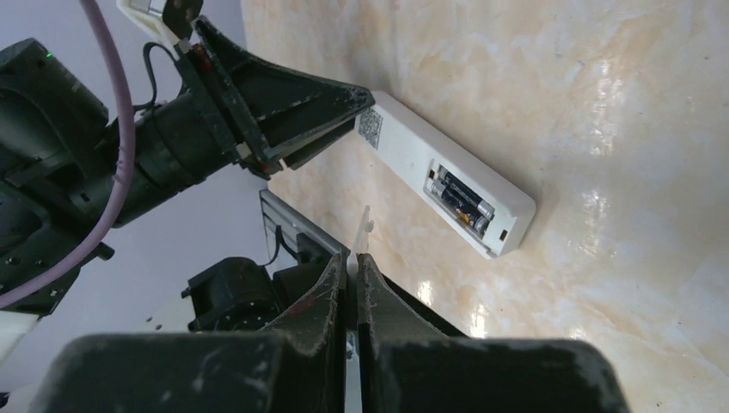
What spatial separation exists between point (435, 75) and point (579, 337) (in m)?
0.165

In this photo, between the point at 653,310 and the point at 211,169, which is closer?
the point at 653,310

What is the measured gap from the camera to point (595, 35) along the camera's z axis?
0.144 meters

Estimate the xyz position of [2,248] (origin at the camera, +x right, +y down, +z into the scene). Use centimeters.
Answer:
(-21.9, 2.4, 22.3)

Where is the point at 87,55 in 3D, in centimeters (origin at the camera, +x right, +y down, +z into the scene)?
(-39.0, -21.6, 51.6)

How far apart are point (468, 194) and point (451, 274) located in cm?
7.9

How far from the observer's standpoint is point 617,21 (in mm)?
137

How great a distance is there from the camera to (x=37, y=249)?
228 mm

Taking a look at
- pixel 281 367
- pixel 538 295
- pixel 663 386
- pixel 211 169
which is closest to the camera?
pixel 281 367

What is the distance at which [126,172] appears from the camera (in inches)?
8.62

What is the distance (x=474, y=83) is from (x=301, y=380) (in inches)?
7.73

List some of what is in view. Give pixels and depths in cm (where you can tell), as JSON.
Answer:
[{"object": "thin white battery cover", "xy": [364, 228]}, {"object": "remote control", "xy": [404, 146], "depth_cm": 23.6}]

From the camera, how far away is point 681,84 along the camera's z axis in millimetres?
125

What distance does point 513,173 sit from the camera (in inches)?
7.60

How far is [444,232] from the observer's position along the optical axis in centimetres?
25.4

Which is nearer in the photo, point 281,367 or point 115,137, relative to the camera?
point 281,367

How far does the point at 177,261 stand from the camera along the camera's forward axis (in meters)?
0.652

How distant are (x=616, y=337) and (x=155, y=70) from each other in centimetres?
64.6
